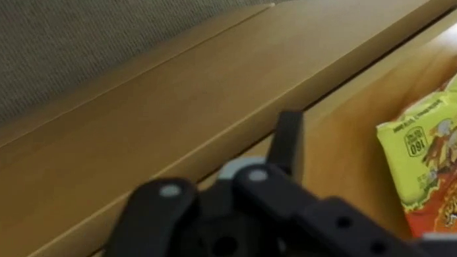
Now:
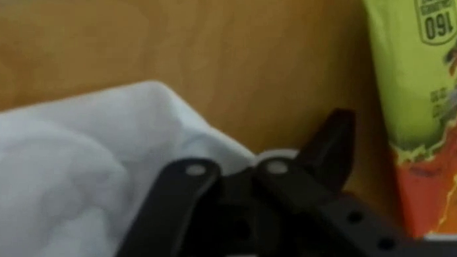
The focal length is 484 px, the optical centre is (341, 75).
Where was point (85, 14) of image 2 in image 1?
hidden
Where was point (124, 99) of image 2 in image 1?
hidden
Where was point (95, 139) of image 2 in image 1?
hidden
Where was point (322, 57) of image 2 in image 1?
[363, 162]
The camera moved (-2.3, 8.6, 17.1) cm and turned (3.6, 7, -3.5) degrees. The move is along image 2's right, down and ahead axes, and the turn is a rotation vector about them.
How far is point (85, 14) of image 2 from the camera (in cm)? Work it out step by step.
Same point in image 1: hidden, so can't triangulate
Depth by eye ≈ 10.7 cm
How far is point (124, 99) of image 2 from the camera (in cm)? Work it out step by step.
Same point in image 1: hidden, so can't triangulate
Depth by eye ≈ 10.8 cm
